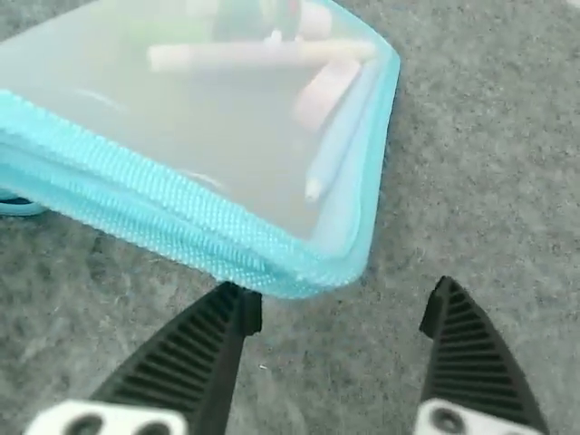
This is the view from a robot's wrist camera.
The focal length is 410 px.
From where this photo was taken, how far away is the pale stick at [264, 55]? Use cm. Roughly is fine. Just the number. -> 24
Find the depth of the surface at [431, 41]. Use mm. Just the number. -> 280
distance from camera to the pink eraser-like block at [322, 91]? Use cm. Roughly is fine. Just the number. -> 24
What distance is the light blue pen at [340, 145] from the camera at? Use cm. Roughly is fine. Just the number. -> 23
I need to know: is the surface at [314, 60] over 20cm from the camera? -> yes
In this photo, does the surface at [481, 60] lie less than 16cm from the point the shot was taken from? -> no
